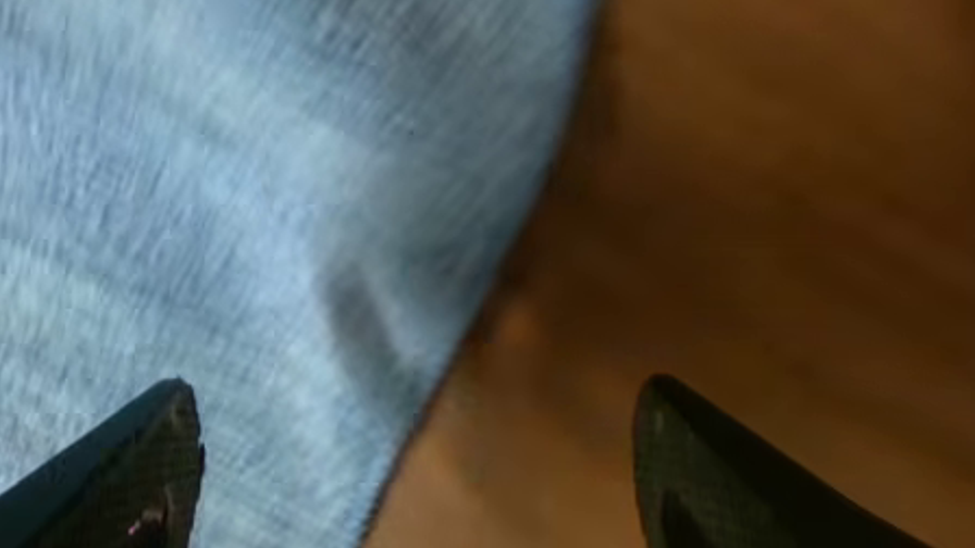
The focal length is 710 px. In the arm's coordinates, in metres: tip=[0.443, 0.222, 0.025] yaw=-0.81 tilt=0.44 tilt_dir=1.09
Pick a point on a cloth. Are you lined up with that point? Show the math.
Cloth: at (144, 153)
Spot straight below the gripper: (435, 364)
Error right in the image ≈ -0.056 m
Error up in the image ≈ 0.038 m
Image right, in the arm's axes = (cos(yaw), sin(yaw)) = (cos(-0.81), sin(-0.81)) = (0.689, -0.724)
Image up, in the arm's axes = (-sin(yaw), cos(yaw)) = (0.724, 0.689)
Move = error right · image right + error up · image up = -0.056 · (0.689, -0.724) + 0.038 · (0.724, 0.689) = (-0.011, 0.067) m
Goal = tip + move = (0.443, 0.222) + (-0.011, 0.067) = (0.432, 0.289) m
Distance to move = √((-0.011)² + 0.067²) = 0.068 m
Lined up (within 0.02 m)? 0.068 ≥ 0.02, so no
